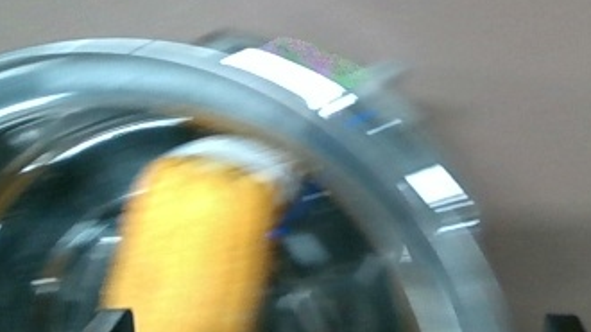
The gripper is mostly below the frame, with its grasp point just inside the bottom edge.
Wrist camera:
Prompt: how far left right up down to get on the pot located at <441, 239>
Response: right by 2.5 cm and up by 1.0 cm

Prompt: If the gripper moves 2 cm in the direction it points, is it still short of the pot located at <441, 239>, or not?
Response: yes

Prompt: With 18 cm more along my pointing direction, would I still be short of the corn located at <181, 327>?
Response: no

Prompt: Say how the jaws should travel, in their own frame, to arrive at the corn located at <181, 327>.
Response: left by 6.4 cm, down by 3.9 cm and forward by 8.1 cm

